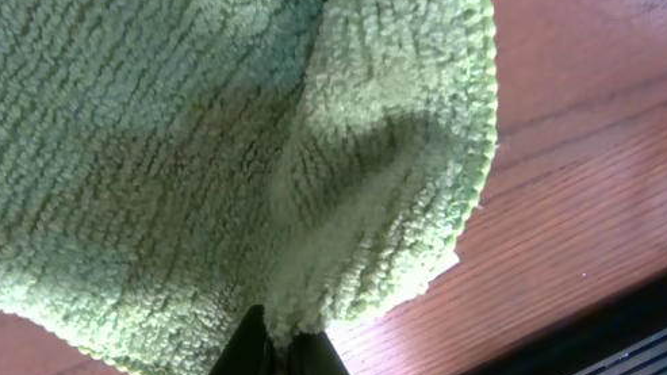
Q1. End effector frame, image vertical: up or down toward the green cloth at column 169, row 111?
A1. up

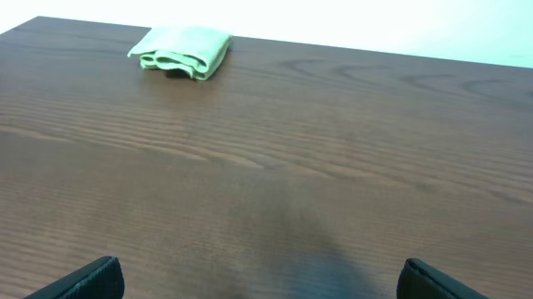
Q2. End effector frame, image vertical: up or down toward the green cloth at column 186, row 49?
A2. up

